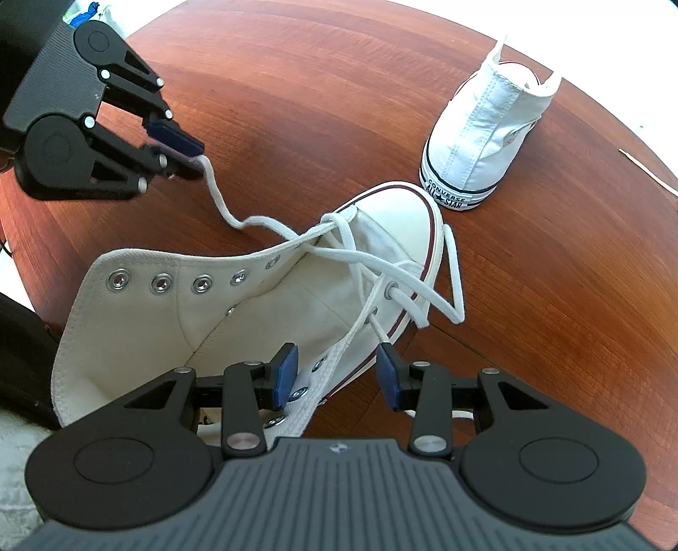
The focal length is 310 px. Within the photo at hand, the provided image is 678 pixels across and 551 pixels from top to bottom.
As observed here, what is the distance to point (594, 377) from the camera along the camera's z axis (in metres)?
0.19

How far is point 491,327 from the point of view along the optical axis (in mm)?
208

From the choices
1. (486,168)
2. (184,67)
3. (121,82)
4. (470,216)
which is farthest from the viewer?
(184,67)

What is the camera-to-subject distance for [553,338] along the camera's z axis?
204 mm

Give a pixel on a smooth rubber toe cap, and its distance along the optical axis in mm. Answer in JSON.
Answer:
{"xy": [403, 221], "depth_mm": 193}

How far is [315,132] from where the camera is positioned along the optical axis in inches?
10.76

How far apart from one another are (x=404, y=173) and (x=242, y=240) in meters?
0.14

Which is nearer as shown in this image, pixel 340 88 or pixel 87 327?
pixel 87 327

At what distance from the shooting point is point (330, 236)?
18.3cm

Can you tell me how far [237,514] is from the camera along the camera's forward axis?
0.04m

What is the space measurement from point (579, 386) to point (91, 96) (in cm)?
38.1

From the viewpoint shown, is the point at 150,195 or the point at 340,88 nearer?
the point at 150,195

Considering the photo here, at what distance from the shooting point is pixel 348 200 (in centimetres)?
24.5

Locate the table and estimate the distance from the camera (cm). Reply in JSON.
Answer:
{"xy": [297, 76], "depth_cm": 30.9}

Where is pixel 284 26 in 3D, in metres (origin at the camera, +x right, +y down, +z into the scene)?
(-0.072, -0.368, 0.365)

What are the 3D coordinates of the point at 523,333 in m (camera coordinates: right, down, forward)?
(0.141, 0.043, 0.206)

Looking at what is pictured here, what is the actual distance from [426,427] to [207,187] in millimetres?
253

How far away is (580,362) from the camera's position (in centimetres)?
19.6

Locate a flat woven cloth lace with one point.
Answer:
[454, 271]

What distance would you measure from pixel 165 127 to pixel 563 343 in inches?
12.83
